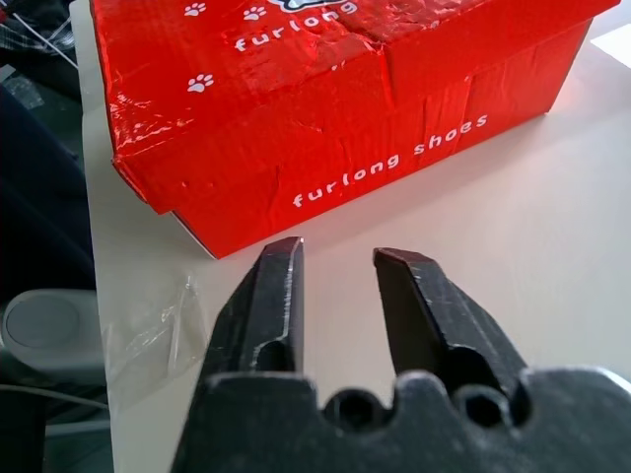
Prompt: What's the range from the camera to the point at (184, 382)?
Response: 18.4 cm

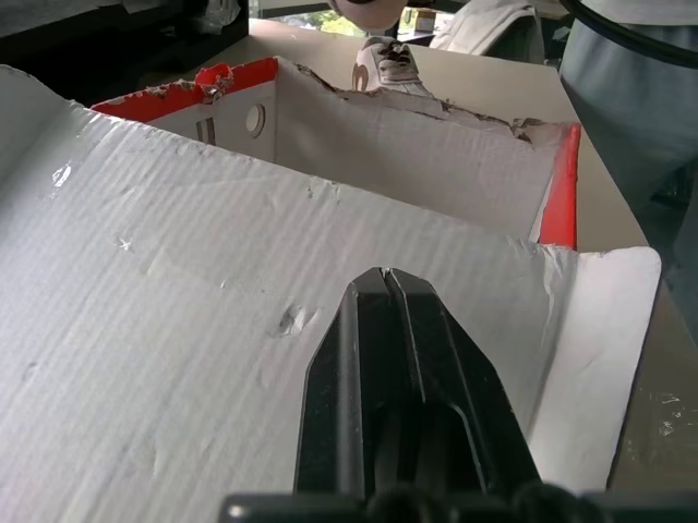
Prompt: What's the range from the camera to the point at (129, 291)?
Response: 11.9 cm

